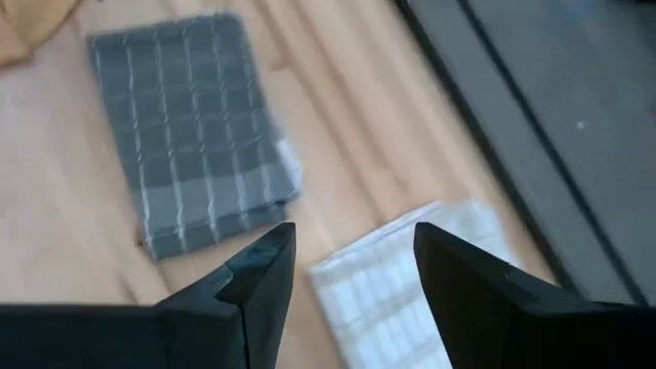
(1) Where would the yellow towel seen at x=31, y=16 land, top or bottom, once the image is given a quarter-turn counterclockwise?
Solution: Bottom.
(2) Swinging the camera to the right, is the cloth seen at x=199, y=137 lost from view later or earlier than the middle of the current shot?
Solution: Earlier.
(3) Does the right half of the photo contain more or less of the yellow towel seen at x=31, y=16 than the left half?
Solution: Less.
